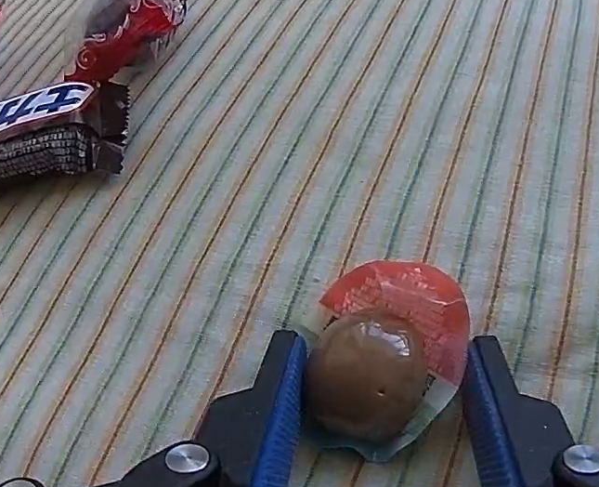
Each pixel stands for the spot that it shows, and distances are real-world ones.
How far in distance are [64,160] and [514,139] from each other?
137 millimetres

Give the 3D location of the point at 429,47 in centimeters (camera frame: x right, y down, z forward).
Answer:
(4.3, -6.7, 18.4)

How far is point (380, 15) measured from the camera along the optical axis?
19.9 centimetres

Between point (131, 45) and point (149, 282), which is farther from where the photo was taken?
point (131, 45)

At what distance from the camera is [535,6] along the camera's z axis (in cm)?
18.9

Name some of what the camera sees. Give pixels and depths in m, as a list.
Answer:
- red-backed pack [370,387]: 0.109 m

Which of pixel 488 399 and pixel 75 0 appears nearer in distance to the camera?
pixel 488 399

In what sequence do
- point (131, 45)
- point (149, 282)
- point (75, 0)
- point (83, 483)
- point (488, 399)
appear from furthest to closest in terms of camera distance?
1. point (75, 0)
2. point (131, 45)
3. point (149, 282)
4. point (83, 483)
5. point (488, 399)

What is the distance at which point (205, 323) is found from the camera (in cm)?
14.1

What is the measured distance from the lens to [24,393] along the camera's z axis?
13.6 cm

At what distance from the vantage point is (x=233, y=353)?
0.444 ft

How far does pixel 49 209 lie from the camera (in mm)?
171

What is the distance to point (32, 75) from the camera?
8.42 inches

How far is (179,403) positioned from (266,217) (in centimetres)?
5.5

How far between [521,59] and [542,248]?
76 millimetres

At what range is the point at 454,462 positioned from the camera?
0.111 meters

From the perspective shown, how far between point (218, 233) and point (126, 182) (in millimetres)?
39

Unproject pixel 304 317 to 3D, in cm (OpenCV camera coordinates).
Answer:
(0.1, 1.8, 13.7)
